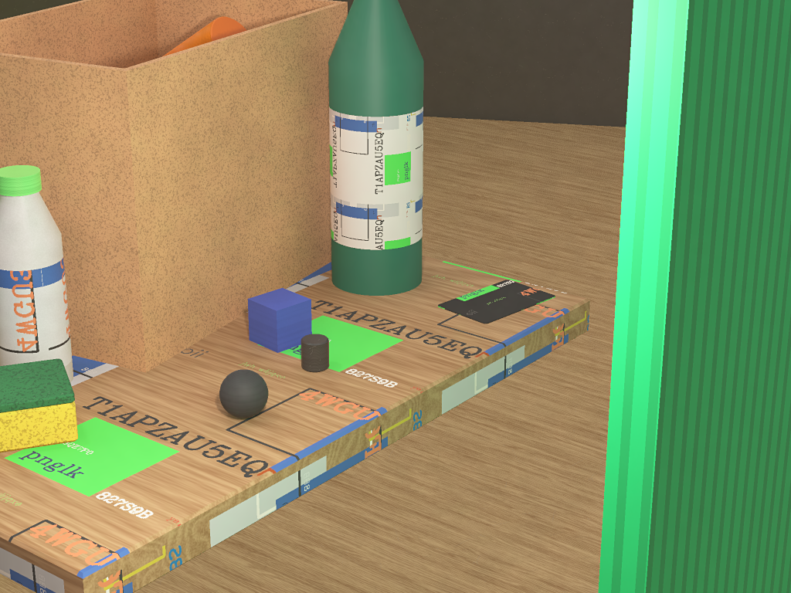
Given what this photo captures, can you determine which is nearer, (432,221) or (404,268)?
(404,268)

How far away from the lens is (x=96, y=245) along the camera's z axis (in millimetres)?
1038

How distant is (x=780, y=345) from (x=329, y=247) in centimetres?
70.3

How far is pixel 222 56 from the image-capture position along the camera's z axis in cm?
107.2

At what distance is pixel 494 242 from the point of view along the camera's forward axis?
136.59 inches

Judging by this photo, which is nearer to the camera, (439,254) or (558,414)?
(558,414)

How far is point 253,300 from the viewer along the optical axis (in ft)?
3.591

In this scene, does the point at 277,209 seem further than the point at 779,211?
Yes

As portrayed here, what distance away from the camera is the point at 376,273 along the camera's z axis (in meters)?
1.191

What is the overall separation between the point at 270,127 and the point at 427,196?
267.3cm

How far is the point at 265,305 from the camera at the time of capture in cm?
108.6

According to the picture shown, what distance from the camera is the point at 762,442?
60.9cm

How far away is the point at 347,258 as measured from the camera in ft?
3.920

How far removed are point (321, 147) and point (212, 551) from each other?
3.568 feet

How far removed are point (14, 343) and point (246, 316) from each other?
0.686 ft

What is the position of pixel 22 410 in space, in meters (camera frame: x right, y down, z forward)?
(-0.237, 0.073, 0.932)

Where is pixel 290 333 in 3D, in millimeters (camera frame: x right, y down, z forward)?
(-78, 27, 1092)
